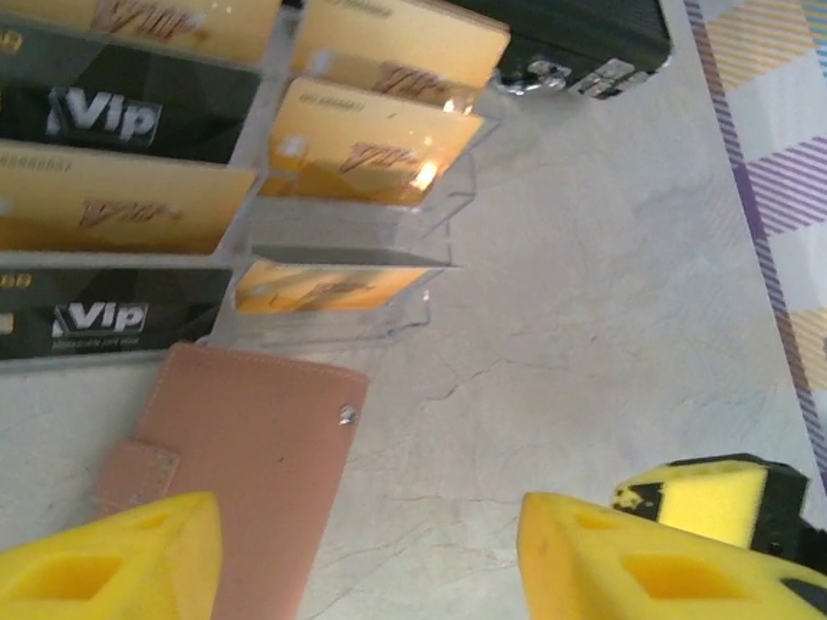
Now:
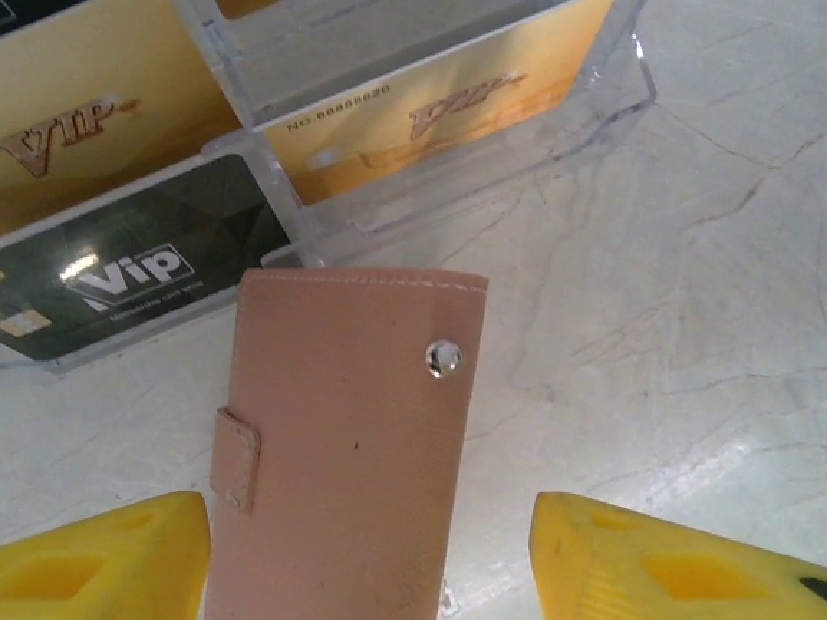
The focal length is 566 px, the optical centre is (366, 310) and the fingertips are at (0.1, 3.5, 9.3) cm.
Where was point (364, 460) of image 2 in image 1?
[287, 469]
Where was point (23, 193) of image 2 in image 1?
[57, 231]
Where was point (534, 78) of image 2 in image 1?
[376, 290]
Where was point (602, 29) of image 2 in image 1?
[412, 282]
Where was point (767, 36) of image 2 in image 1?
[469, 312]
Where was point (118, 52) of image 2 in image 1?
[204, 190]
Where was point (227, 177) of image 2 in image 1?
[214, 279]
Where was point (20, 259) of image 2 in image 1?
[54, 277]
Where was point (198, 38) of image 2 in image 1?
[244, 200]
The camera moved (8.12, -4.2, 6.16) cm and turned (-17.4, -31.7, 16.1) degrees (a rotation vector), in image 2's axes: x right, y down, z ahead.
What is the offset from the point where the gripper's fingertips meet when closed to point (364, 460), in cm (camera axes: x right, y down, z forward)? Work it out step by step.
Match in image 1: (287, 469)
Lens distortion: small
Without the rotation = (287, 469) rotated by (17.4, 31.7, -16.1) degrees = (637, 267)
Shift in x = 637 - 364 = 273 px
Pixels from centre = 637 - 366 = 271 px
Depth = (focal length * move right - pixels from centre * move ahead) / shift = (566 * 8.12 - 271 * 6.16) / 273 = (4595.92 - 1669.36) / 273 = 2926.56 / 273 = 10.7 cm
Right of the camera = (x - centre x) * depth / focal length = (364 - 366) * 10.7 / 566 = 0.0 cm
Down from the camera = (y - centre y) * depth / focal length = (460 - 310) * 10.7 / 566 = 2.8 cm
Offset = (right, down, depth) - fingertips = (0.0, 2.8, 10.7) - (0.1, 3.5, 9.3) = (-0.1, -0.7, 1.4) cm
Would the fingertips close on that exact spot? no
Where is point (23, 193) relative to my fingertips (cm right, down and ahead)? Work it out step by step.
Match in image 1: (57, 231)
Lens distortion: small
Without the rotation = (57, 231) rotated by (17.4, 31.7, -16.1) degrees = (354, 108)
Shift in x = 354 - 23 = 331 px
Pixels from centre = 354 - 366 = -12 px
Depth = (focal length * move right - pixels from centre * move ahead) / shift = (566 * 8.12 - (-12) * 6.16) / 331 = (4595.92 - (-73.92)) / 331 = 4669.84 / 331 = 14.1 cm
Right of the camera ≈ -8.7 cm
Down from the camera ≈ -3.0 cm
Offset = (right, down, depth) - fingertips = (-8.7, -3.0, 14.1) - (0.1, 3.5, 9.3) = (-8.8, -6.5, 4.8) cm
Would the fingertips close on that exact spot? no
